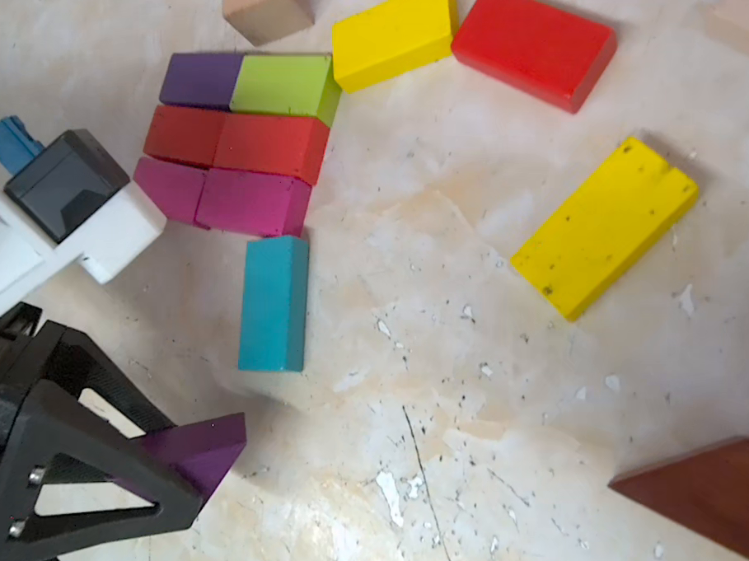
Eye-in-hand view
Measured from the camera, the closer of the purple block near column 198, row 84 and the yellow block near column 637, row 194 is the yellow block.
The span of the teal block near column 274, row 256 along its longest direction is 2.5 in.
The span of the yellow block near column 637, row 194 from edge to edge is 1.3 in.
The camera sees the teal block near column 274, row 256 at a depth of 11.0 in.
